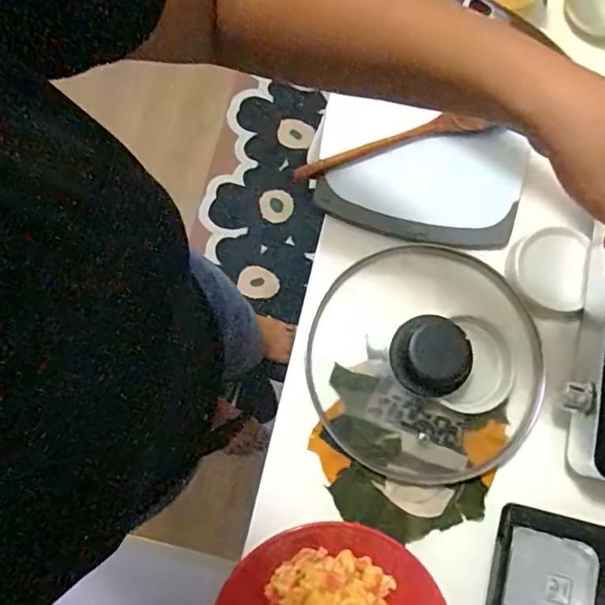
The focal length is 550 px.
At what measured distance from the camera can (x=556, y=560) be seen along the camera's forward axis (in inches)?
15.71

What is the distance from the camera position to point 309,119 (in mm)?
1467

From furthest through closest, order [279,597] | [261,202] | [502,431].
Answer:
[261,202], [502,431], [279,597]

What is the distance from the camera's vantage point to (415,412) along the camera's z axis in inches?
18.18

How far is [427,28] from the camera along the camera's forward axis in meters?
0.271

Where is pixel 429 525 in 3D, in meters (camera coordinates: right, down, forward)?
(0.104, 0.183, 0.448)

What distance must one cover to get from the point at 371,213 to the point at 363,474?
0.761 feet

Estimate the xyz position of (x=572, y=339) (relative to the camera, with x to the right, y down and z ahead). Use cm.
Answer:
(24.5, 3.4, 49.8)

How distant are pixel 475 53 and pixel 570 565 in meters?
0.358

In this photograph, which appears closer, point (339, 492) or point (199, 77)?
point (339, 492)

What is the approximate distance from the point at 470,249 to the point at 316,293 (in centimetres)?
14.6

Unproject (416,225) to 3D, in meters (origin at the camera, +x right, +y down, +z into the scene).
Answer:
(0.105, -0.071, 0.504)

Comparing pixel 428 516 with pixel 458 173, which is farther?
pixel 458 173

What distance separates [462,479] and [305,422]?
0.458 feet

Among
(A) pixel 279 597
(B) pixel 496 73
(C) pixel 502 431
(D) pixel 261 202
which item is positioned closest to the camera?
(B) pixel 496 73

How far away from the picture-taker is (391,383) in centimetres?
46.8

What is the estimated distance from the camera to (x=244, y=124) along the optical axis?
1487 mm

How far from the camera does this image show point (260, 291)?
4.538 ft

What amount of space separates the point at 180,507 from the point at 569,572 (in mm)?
979

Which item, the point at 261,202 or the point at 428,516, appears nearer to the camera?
the point at 428,516

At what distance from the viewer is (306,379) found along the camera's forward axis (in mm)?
479

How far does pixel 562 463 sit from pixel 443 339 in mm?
159

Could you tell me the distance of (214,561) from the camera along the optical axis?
1.219m
